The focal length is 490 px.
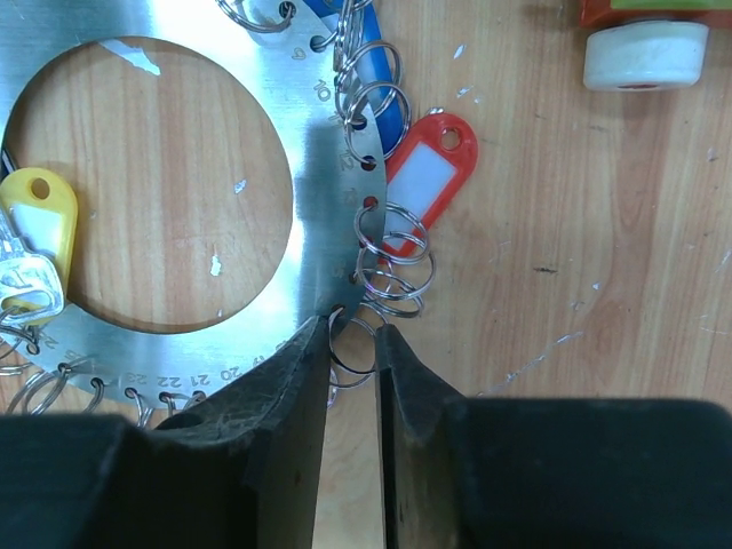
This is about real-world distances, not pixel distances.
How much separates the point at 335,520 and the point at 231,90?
15.0 centimetres

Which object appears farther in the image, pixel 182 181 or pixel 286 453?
pixel 182 181

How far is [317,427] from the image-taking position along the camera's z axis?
13.6 cm

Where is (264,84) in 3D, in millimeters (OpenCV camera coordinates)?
(-28, -53, 135)

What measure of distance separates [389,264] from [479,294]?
30 mm

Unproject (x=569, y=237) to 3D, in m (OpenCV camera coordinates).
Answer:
(0.062, -0.011, 0.150)

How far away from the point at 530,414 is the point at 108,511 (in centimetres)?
3.2

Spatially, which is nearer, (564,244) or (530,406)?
(530,406)

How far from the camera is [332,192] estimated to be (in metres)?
0.143

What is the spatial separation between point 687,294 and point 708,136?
0.159 ft

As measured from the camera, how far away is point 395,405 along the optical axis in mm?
83

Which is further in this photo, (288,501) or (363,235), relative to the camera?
(363,235)

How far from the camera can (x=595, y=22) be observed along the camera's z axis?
0.120 m

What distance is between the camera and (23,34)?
13.5 centimetres

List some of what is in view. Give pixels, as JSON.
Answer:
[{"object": "keyring", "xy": [316, 205]}]

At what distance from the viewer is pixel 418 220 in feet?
0.479

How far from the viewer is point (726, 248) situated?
0.491ft

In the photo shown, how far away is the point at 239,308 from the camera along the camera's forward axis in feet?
0.518
